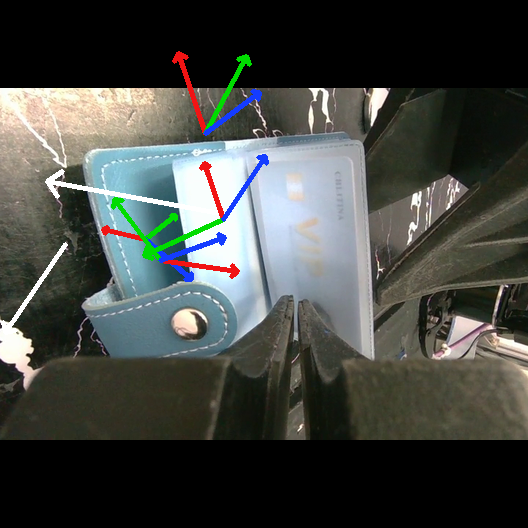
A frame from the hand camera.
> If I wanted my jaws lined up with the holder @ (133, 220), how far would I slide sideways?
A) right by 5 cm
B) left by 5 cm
B
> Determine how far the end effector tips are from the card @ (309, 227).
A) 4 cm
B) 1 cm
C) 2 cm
A
